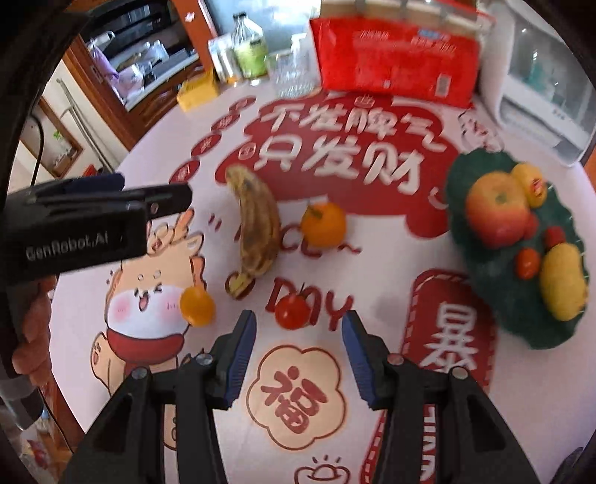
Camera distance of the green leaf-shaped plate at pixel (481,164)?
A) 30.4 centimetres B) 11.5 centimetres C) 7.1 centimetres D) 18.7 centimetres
D

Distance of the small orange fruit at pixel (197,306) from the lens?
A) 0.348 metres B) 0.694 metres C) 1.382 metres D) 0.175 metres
D

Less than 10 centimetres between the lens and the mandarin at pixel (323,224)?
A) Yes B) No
B

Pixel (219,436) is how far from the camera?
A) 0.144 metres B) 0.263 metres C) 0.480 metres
A

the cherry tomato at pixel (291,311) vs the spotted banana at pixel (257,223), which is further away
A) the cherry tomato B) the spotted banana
B

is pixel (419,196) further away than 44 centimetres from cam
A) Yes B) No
B

